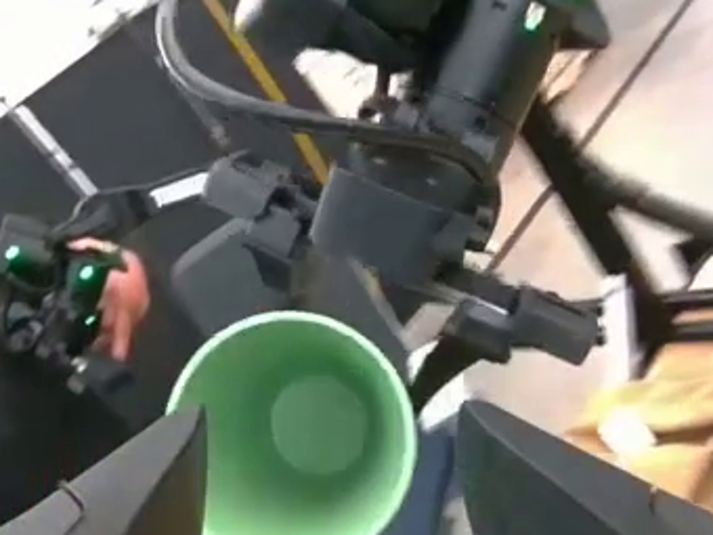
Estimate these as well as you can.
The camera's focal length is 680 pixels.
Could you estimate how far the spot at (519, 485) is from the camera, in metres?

0.085 metres.

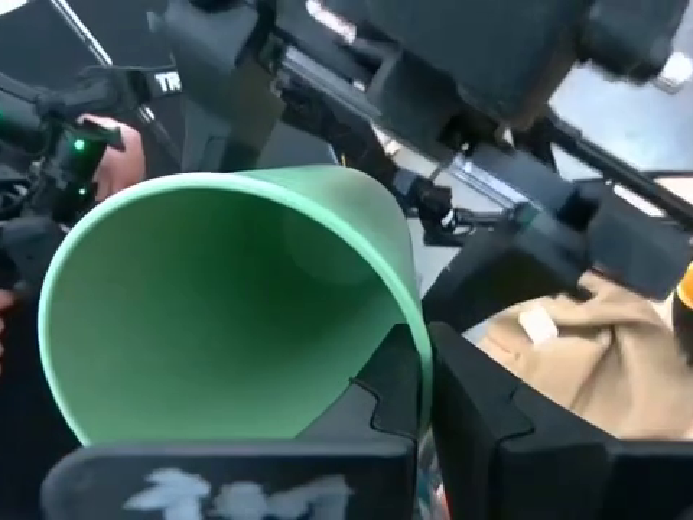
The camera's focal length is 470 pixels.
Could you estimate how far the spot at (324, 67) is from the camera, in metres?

0.150 metres.

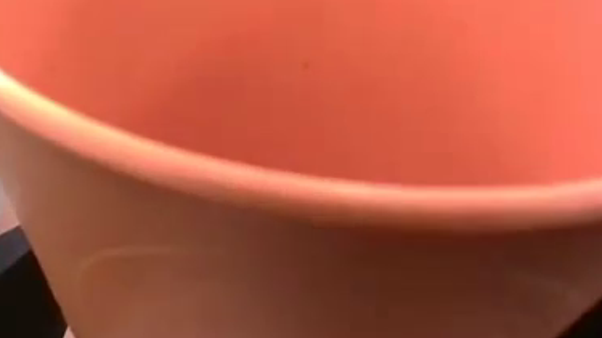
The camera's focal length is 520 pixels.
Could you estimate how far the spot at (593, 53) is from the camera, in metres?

0.078 metres.

